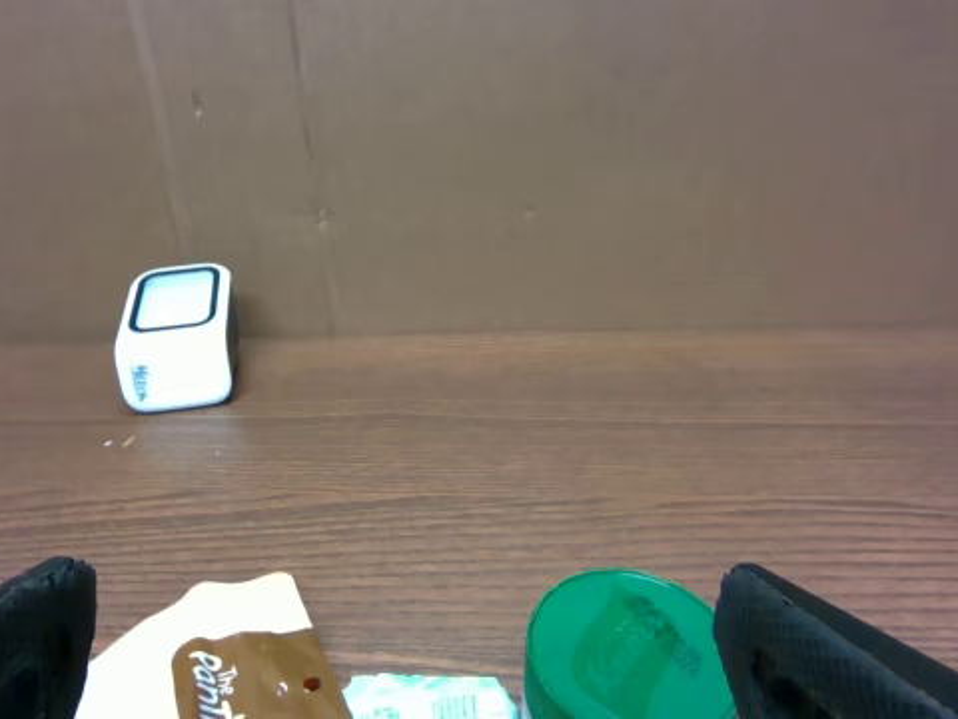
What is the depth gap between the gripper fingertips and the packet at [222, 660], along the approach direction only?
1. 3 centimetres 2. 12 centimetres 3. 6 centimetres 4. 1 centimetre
2
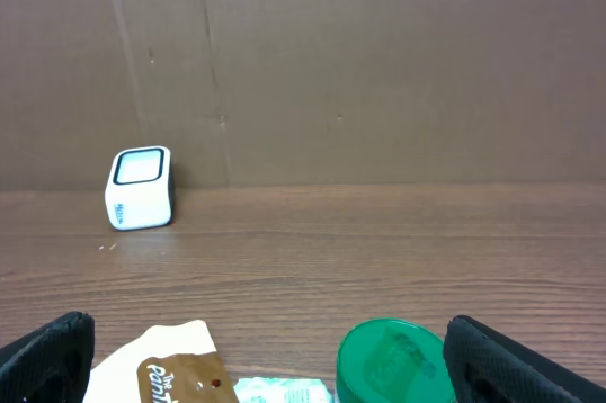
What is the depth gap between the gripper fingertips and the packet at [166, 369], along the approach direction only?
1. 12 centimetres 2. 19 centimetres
1
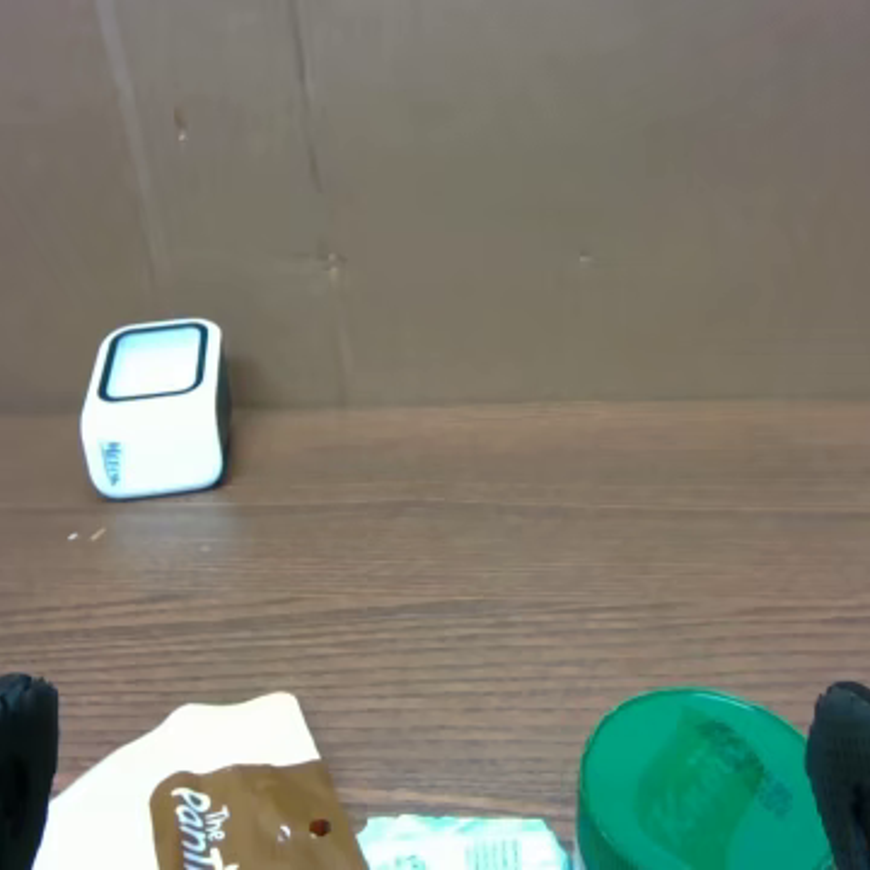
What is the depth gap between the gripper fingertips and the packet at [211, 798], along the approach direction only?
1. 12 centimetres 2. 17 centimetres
1
